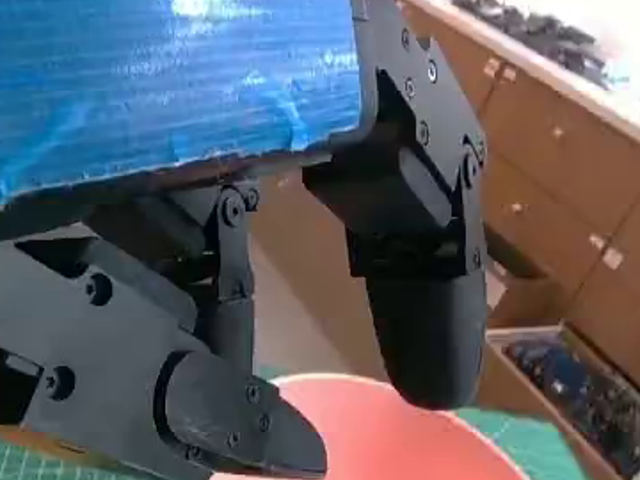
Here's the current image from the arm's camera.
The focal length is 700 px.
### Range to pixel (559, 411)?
1.603 m

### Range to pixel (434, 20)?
2.453 m

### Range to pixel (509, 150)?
2.127 m

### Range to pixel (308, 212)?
2.504 m

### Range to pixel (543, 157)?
2.025 m

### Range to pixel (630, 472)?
1.455 m

